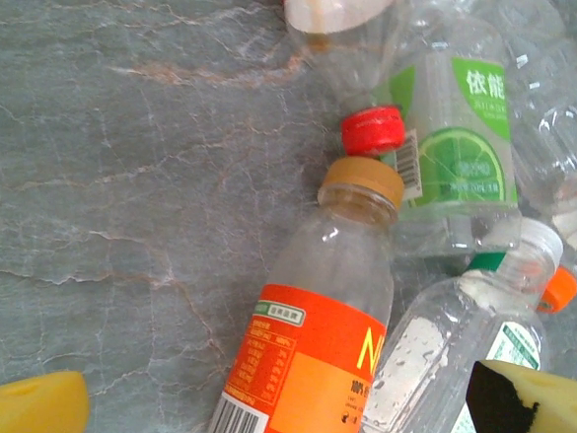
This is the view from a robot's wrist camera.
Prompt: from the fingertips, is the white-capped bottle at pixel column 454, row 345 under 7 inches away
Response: Yep

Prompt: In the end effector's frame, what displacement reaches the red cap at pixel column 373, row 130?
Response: Right 1.8 inches, then up 1.5 inches, then forward 4.6 inches

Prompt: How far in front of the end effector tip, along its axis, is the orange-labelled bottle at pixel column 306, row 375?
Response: 1.4 inches

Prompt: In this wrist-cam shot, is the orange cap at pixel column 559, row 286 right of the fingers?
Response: Yep

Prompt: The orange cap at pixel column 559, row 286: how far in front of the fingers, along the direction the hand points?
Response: 5.1 inches

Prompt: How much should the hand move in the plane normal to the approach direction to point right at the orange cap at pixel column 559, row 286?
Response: Right 6.7 inches, then down 2.2 inches

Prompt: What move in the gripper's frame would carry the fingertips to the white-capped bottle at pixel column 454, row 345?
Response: Right 3.2 inches, then down 2.0 inches, then forward 2.8 inches

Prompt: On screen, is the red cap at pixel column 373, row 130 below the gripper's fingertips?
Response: Nope

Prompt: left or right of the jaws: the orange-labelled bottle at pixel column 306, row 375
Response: Right

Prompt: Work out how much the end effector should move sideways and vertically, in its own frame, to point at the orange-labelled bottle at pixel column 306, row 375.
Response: Right 0.4 inches, then down 1.3 inches

